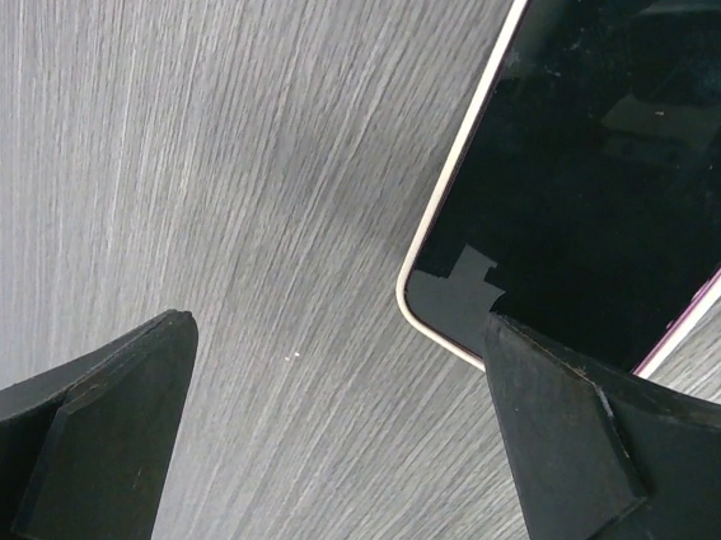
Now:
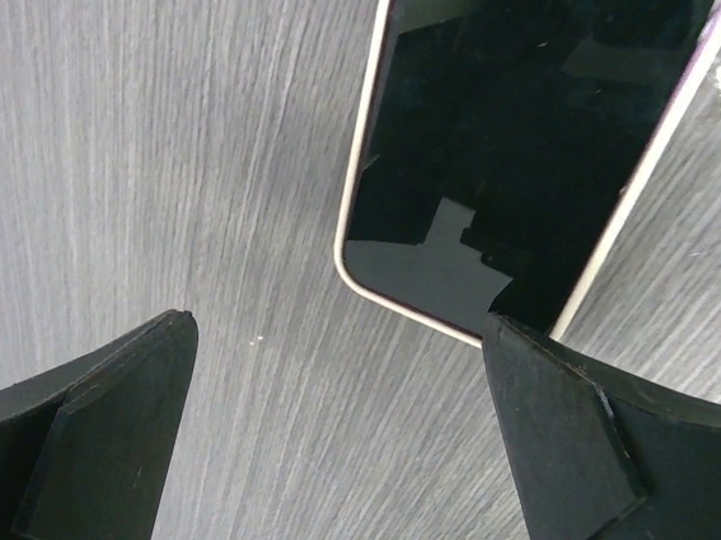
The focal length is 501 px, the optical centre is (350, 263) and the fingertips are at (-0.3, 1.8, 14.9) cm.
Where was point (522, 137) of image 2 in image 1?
[621, 200]
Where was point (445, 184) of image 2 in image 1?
[530, 235]
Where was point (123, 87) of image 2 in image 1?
[192, 87]
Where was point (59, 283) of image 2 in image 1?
[87, 271]
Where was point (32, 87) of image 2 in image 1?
[92, 73]
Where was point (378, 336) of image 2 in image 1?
[424, 369]
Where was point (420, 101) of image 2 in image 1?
[518, 147]
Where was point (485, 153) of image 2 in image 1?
[578, 210]
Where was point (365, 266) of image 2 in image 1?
[426, 301]
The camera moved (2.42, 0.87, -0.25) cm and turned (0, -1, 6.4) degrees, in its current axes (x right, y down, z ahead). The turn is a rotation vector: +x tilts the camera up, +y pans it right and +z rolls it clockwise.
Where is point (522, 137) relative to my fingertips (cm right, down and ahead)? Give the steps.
In image 1: (621, 200)
Lens distortion: small
Corrected for the turn = (621, 200) rotated by (0, 1, -6.4) degrees = (624, 169)
Parallax in x = 624 − 522 = 102 px
Pixels from centre = 624 − 350 = 274 px
Depth = (focal length × move right − pixels from centre × move ahead) / parallax = (501 × 2.42 − 274 × (-0.25)) / 102 = (1212.42 − (-68.5)) / 102 = 1280.92 / 102 = 12.6 cm
Right of the camera = (x − centre x) × depth / focal length = (522 − 350) × 12.6 / 501 = 4.3 cm
Down from the camera = (y − centre y) × depth / focal length = (137 − 263) × 12.6 / 501 = -3.2 cm
Offset = (right, down, depth) − fingertips = (4.3, -3.2, 12.6) − (-0.3, 1.8, 14.9) = (4.6, -5.0, -2.3) cm
Would closing now pinch that exact spot? no
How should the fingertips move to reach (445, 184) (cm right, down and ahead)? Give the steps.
In image 1: (530, 235)
Lens distortion: small
Corrected for the turn = (530, 235) rotated by (0, 1, -6.4) degrees = (536, 214)
Parallax in x = 536 − 445 = 91 px
Pixels from centre = 536 − 350 = 186 px
Depth = (focal length × move right − pixels from centre × move ahead) / parallax = (501 × 2.42 − 186 × (-0.25)) / 91 = (1212.42 − (-46.5)) / 91 = 1258.92 / 91 = 13.8 cm
Right of the camera = (x − centre x) × depth / focal length = (445 − 350) × 13.8 / 501 = 2.6 cm
Down from the camera = (y − centre y) × depth / focal length = (184 − 263) × 13.8 / 501 = -2.2 cm
Offset = (right, down, depth) − fingertips = (2.6, -2.2, 13.8) − (-0.3, 1.8, 14.9) = (2.9, -4.0, -1.1) cm
Would closing now pinch that exact spot? no
